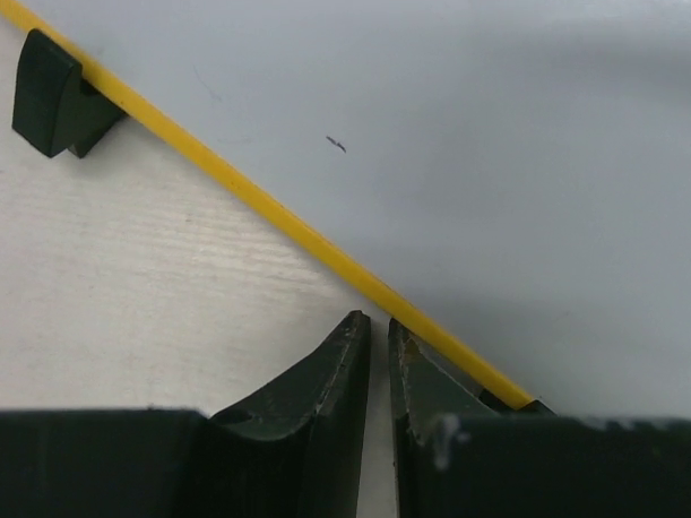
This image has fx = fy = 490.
<question>How much distance lies between the point at <450, 186> and the point at <76, 319>, point to point?
a) 6 cm b) 3 cm c) 12 cm d) 2 cm</question>
<answer>c)</answer>
<question>How much distance lies between the point at <623, 19> and the point at <145, 367>, point to point?
a) 13 cm b) 9 cm c) 19 cm</question>
<answer>c)</answer>
<question>How much distance lies between the point at <372, 44> and the point at <663, 434>, point to point?
a) 30 cm b) 15 cm c) 3 cm d) 7 cm</question>
<answer>b)</answer>
<question>From where this photo was taken, how far away is the point at <663, 434>? Answer in centimetres. No need to be exact.</question>
<answer>3 cm.</answer>
<question>Please report the distance between the lens and the point at <145, 367>.
a) 15 cm b) 8 cm c) 4 cm d) 2 cm</question>
<answer>a)</answer>
<question>Estimate the distance from the camera to the point at <474, 304>.
a) 3 cm b) 15 cm c) 7 cm</question>
<answer>b)</answer>
